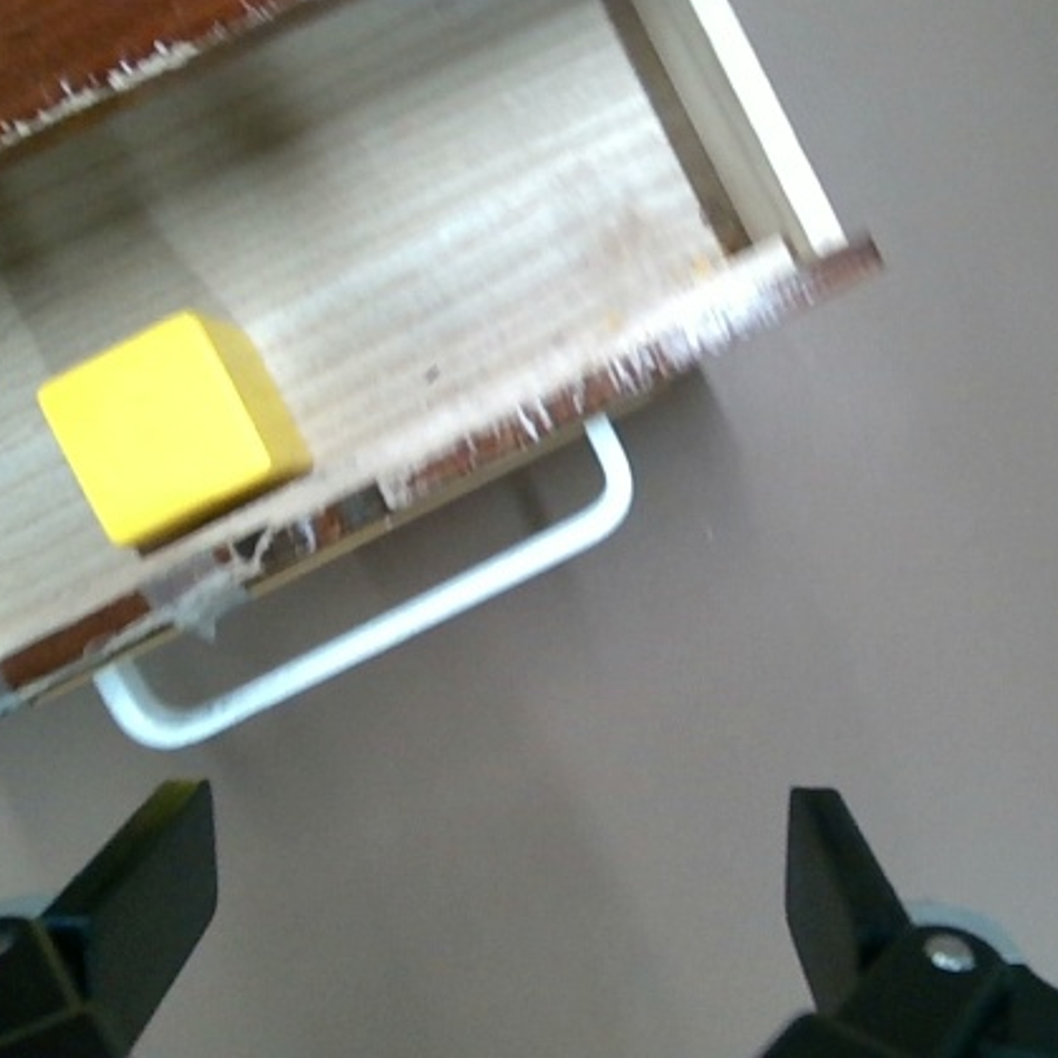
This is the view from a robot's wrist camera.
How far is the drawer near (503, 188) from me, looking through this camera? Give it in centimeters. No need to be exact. 32cm
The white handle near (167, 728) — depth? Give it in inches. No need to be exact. 11in
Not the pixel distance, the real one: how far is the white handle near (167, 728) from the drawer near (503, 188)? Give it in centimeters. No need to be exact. 19cm
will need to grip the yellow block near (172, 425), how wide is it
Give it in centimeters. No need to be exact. 6cm
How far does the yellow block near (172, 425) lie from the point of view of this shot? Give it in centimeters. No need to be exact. 27cm
